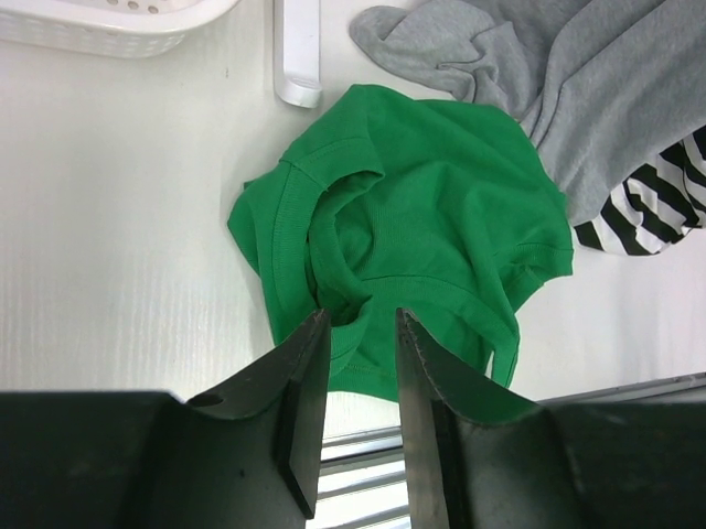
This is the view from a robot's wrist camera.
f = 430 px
Question: What is the separation between the fingertips and the white basket at 99,22? Answer in a sentence.
Answer: Distance is 7.3 inches.

